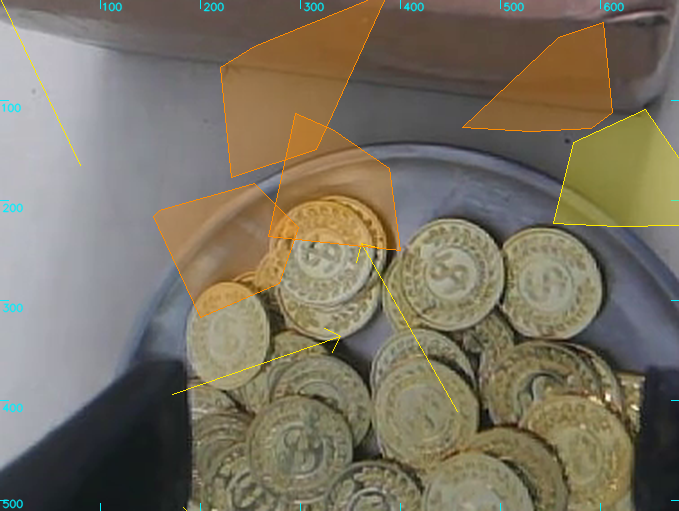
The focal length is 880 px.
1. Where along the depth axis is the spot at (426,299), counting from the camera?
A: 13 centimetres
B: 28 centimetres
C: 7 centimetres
B
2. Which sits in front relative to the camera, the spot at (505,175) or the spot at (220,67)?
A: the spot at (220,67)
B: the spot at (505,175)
B
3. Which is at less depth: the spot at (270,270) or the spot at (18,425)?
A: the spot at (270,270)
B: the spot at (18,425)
A
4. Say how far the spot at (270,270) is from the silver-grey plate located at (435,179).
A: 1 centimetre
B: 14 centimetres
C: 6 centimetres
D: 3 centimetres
C
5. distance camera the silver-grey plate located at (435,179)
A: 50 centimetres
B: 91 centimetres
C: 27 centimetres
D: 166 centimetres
C
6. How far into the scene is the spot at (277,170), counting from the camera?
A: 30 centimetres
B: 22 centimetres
A
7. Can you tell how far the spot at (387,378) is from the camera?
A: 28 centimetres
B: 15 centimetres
A
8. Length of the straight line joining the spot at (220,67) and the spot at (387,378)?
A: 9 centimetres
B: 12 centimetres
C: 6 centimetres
B
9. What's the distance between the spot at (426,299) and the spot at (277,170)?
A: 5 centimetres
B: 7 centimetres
B
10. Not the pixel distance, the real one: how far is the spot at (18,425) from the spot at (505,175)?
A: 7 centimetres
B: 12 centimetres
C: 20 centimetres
C
